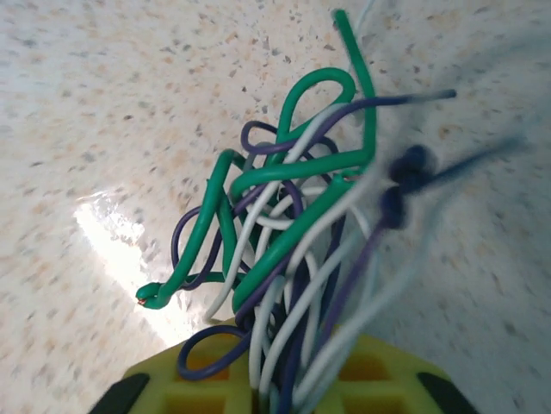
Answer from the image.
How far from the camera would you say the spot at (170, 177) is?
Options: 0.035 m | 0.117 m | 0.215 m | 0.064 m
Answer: 0.117 m
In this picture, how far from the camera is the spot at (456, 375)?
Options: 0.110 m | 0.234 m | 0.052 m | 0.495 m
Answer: 0.110 m
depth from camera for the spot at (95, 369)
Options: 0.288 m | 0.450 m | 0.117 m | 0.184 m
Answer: 0.117 m
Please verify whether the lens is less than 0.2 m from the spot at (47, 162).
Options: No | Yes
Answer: Yes
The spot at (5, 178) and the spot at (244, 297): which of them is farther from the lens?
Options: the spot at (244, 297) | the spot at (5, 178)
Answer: the spot at (5, 178)
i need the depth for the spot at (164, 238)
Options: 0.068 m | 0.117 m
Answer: 0.117 m
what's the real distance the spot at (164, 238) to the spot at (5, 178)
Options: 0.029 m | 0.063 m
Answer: 0.063 m
